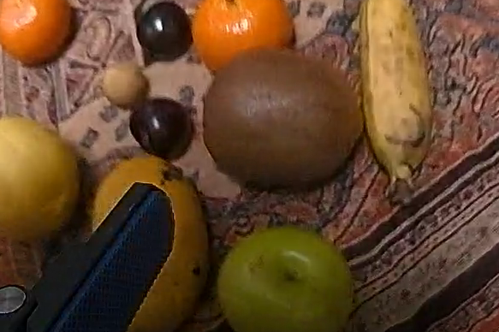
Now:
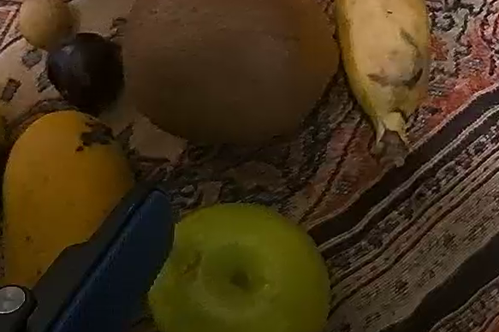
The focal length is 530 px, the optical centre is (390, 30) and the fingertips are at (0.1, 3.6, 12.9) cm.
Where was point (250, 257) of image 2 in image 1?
[296, 262]
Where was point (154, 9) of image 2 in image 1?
[225, 85]
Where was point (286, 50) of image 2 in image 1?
[325, 117]
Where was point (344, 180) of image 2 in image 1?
[365, 215]
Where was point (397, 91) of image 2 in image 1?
[406, 149]
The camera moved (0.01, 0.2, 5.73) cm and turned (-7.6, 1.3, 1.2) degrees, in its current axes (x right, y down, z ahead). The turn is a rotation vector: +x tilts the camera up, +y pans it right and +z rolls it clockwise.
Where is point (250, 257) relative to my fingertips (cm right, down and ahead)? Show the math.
Match in image 1: (296, 262)
Lens distortion: noticeable, but triangulation still works here
Without the rotation = (296, 262) rotated by (7.6, -1.3, -1.2) degrees = (292, 185)
Parallax in y = 185 - 257 = -72 px
Pixels from centre = 185 - 30 = 155 px
Depth = (focal length × move down - pixels from centre × move ahead) / parallax = (530 × 0.2 - 155 × 5.73) / (-72) = (106 - 888.15) / (-72) = -782.15 / (-72) = 10.9 cm
Right of the camera ≈ -3.2 cm
Down from the camera ≈ 5.1 cm
From the fingertips = (right, down, depth) - fingertips = (-3.2, 5.1, 10.9) - (0.1, 3.6, 12.9) = (-3.3, 1.5, -2.0) cm
Would closing now pinch that exact spot? maybe
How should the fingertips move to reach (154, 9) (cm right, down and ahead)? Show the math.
Match in image 1: (225, 85)
Lens distortion: too large to triangulate
Depth ≈ 13.8 cm
Right of the camera ≈ -6.6 cm
Down from the camera ≈ -0.6 cm
From the fingertips = (right, down, depth) - fingertips = (-6.6, -0.6, 13.8) - (0.1, 3.6, 12.9) = (-6.7, -4.2, 0.9) cm
Would closing now pinch that exact spot? no
